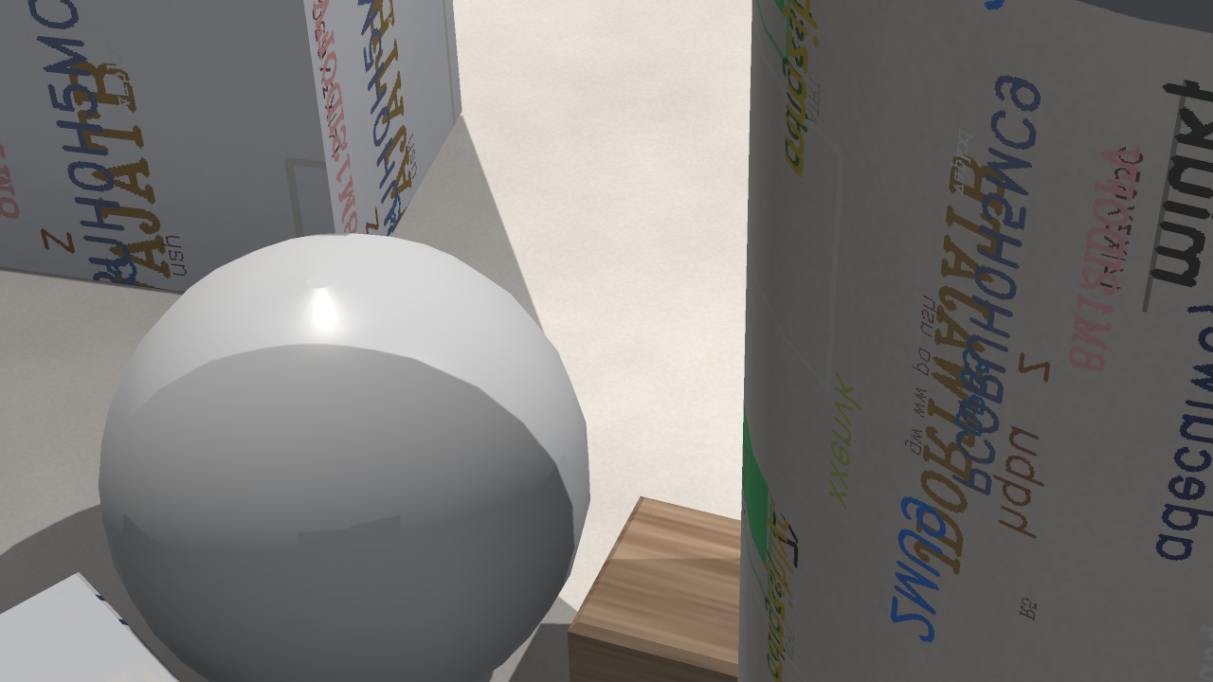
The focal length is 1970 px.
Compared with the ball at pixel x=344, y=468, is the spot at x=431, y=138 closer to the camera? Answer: No.
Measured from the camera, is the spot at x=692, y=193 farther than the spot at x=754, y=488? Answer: Yes.
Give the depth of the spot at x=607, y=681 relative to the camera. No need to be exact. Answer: Around 26 cm.
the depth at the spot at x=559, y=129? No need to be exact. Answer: Around 40 cm.
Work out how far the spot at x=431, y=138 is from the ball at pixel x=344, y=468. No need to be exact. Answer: Around 16 cm.
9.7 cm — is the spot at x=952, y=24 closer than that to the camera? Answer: No.
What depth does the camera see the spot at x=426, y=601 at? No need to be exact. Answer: Around 24 cm.
